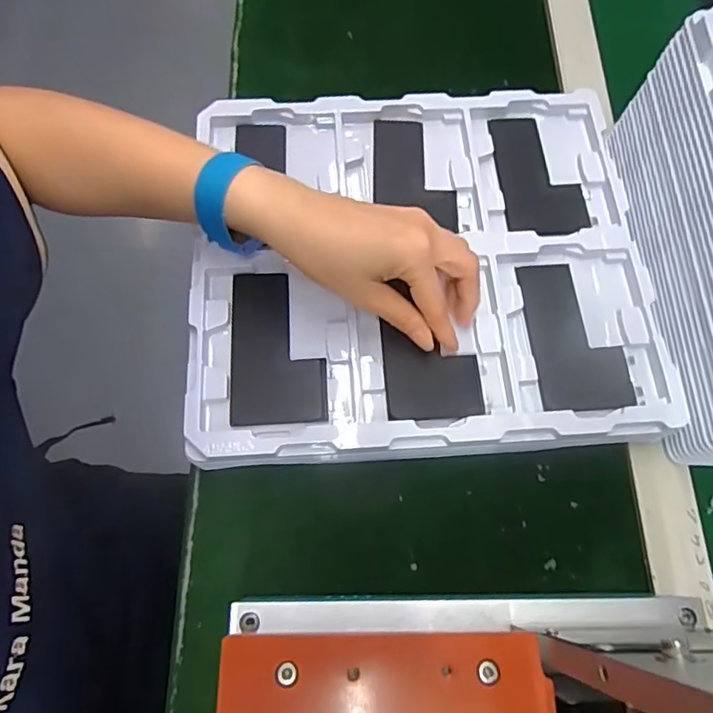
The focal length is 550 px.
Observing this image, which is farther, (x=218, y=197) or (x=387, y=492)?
(x=387, y=492)

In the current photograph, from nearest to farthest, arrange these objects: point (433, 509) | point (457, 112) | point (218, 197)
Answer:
point (218, 197) → point (433, 509) → point (457, 112)

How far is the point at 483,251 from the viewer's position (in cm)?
38.8

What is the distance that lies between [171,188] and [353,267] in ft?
0.41

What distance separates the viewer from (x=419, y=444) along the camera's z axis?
342mm

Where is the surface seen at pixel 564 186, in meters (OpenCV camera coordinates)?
(0.158, -0.129, 0.416)

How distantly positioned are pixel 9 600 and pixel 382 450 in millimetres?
203

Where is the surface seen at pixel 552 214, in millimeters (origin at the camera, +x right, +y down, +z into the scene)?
(144, -104, 401)

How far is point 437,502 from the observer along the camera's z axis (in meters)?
0.36

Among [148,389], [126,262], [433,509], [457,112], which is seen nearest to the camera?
[433,509]

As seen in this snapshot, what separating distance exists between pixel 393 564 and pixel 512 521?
84mm

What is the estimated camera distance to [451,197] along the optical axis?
0.41 meters

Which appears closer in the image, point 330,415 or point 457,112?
point 330,415

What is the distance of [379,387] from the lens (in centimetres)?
35.7

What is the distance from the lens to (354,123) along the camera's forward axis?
1.433ft

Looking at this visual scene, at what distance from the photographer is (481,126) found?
1.430 feet

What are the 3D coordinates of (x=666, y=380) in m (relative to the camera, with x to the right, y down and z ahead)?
(0.203, 0.016, 0.359)

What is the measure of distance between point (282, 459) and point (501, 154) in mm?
283

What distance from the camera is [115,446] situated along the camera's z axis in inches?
23.34

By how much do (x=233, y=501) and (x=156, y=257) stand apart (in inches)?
11.86

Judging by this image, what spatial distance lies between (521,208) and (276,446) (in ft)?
0.80

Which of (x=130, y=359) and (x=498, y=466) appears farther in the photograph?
(x=130, y=359)

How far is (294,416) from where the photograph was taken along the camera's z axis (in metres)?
0.35
